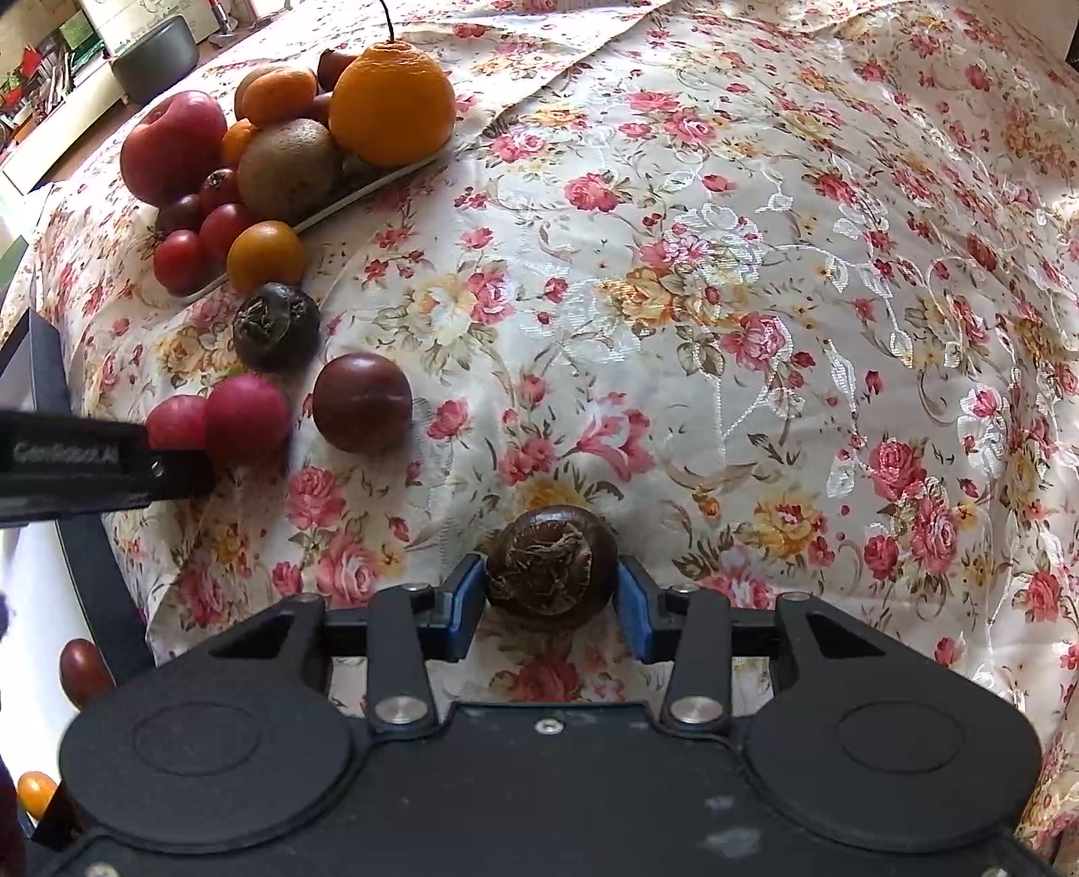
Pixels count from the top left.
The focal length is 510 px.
Q: To grasp the darker fruit at (552, 564), what opening width is needed, in cm?
A: roughly 3.4 cm
Q: Depth comparison between the red tomato at (181, 260) and the darker fruit at (552, 564): which is farther?
A: the red tomato
